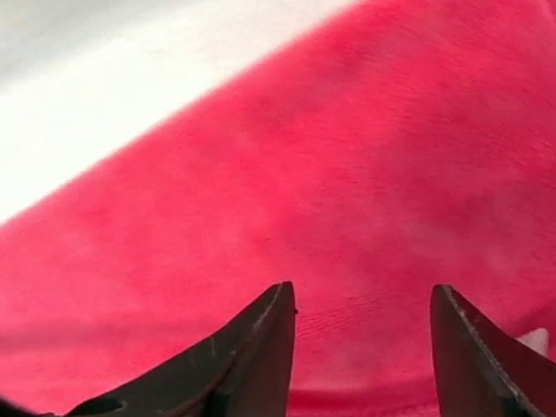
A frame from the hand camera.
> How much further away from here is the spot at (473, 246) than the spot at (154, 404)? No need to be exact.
11 centimetres
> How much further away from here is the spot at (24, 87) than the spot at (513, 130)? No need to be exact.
6 centimetres
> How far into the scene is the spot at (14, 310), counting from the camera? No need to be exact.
26 centimetres
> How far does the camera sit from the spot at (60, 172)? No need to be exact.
24 centimetres
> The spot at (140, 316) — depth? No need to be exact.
24 centimetres
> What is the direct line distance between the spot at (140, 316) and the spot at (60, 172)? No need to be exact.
6 centimetres
